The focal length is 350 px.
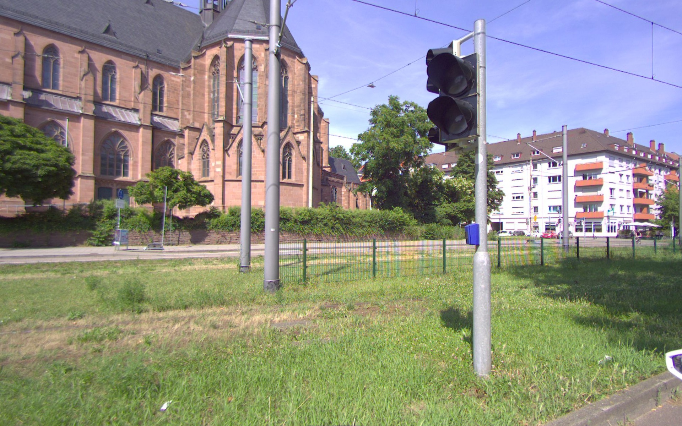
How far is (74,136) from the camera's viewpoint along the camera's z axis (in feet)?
111

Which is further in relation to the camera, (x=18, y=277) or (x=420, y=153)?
(x=420, y=153)

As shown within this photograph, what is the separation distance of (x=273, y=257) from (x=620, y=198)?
3195 inches

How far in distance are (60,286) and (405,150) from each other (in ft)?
131

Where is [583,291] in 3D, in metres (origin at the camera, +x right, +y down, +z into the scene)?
(5.14, 1.58, 7.50)

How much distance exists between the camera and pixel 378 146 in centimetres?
3786

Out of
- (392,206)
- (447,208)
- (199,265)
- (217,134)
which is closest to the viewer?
(199,265)

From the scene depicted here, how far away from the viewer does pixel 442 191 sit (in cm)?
4906

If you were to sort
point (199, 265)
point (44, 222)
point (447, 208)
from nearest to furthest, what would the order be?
point (199, 265) < point (44, 222) < point (447, 208)

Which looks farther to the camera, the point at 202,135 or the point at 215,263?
the point at 202,135

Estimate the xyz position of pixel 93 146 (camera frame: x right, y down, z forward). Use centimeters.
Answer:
(-2487, -666, 3481)

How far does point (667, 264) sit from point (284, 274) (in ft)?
45.2

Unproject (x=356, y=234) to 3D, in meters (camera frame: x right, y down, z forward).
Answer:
(1.28, 1.78, 34.76)

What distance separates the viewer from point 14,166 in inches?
785

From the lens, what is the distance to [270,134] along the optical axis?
789 centimetres

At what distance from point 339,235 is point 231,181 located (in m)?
12.2

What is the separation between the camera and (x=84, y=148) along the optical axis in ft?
109

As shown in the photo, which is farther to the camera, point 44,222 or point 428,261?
point 44,222

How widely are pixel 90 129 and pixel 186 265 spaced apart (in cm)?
2887

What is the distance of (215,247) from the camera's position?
80.9 feet

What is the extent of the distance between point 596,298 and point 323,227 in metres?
26.7

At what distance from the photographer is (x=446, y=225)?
148 ft

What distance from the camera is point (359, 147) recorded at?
4186cm
